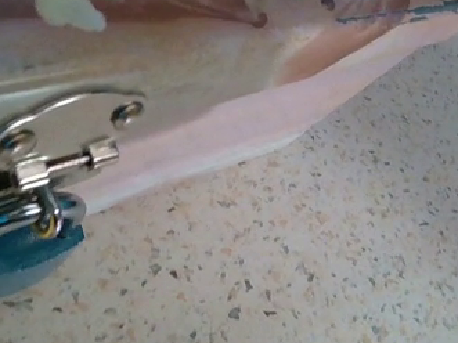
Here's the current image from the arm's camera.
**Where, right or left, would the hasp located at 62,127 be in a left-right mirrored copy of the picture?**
right

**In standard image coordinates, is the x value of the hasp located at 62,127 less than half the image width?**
yes

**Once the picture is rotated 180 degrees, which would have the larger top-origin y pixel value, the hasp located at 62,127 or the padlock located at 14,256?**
the hasp

